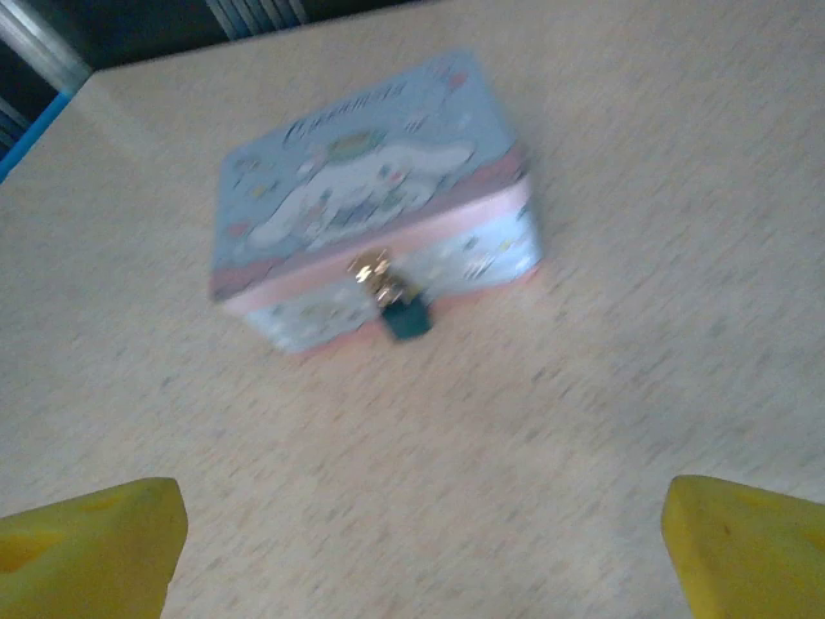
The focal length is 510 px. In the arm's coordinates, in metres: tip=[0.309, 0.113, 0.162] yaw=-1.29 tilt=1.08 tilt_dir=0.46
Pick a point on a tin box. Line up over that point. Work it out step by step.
Tin box: at (374, 194)
Spot straight below the gripper: (541, 585)
Gap right in the picture ≈ -0.049 m
Gap up in the picture ≈ 0.174 m
Picture right, in the arm's axes = (cos(yaw), sin(yaw)) = (cos(-1.29), sin(-1.29)) = (0.277, -0.961)
Picture up, in the arm's axes = (-sin(yaw), cos(yaw)) = (0.961, 0.277)
Move = gap right × picture right + gap up × picture up = -0.049 × (0.277, -0.961) + 0.174 × (0.961, 0.277) = (0.154, 0.095) m
Target = tip + move = (0.309, 0.113) + (0.154, 0.095) = (0.463, 0.208) m
Distance to move = √(0.154² + 0.095²) = 0.181 m
Lined up before moving (within 0.02 m)? 0.181 ≥ 0.02, so no
